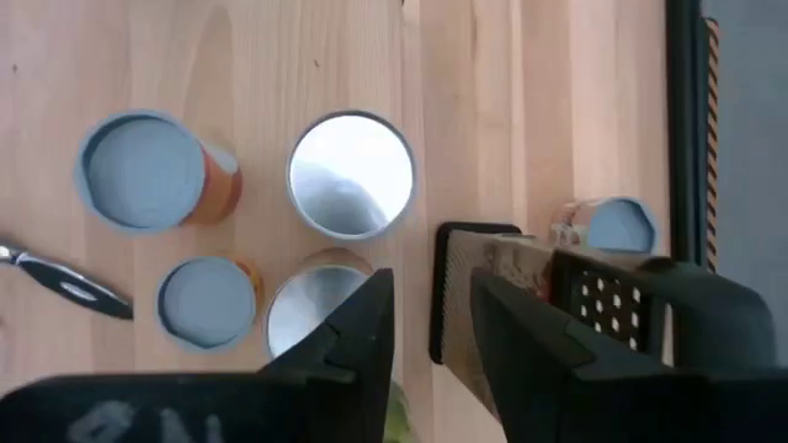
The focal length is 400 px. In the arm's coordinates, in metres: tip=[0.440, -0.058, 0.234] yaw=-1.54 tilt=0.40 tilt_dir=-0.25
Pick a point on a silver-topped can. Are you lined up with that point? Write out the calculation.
Silver-topped can: pixel (351, 174)
Going straight down, the gripper lands at: (375, 253)
Offset right in the image ≈ -0.020 m
Offset up in the image ≈ 0.047 m
Image right, in the arm's axes = (cos(yaw), sin(yaw)) = (cos(-1.54), sin(-1.54)) = (0.031, -1.000)
Image up, in the arm's axes = (-sin(yaw), cos(yaw)) = (1.000, 0.031)
Move = offset right * image right + offset up * image up = -0.020 * (0.031, -1.000) + 0.047 * (1.000, 0.031) = (0.046, 0.021) m
New position = tip + move = (0.440, -0.058) + (0.046, 0.021) = (0.486, -0.037) m
Distance to move = sqrt(0.046^2 + 0.021^2) = 0.051 m
Lined up (within 0.02 m)? 0.051 >= 0.02, so no
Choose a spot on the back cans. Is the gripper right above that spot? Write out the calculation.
Back cans: pixel (621, 227)
Going straight down, the gripper lands at: (375, 253)
Offset right in the image ≈ 0.201 m
Offset up in the image ≈ 0.021 m
Image right, in the arm's axes = (cos(yaw), sin(yaw)) = (cos(-1.54), sin(-1.54)) = (0.031, -1.000)
Image up, in the arm's axes = (-sin(yaw), cos(yaw)) = (1.000, 0.031)
Move = offset right * image right + offset up * image up = 0.201 * (0.031, -1.000) + 0.021 * (1.000, 0.031) = (0.027, -0.200) m
New position = tip + move = (0.440, -0.058) + (0.027, -0.200) = (0.467, -0.258) m
Distance to move = sqrt(0.027^2 + (-0.200)^2) = 0.202 m
Lined up (within 0.02 m)? 0.202 >= 0.02, so no
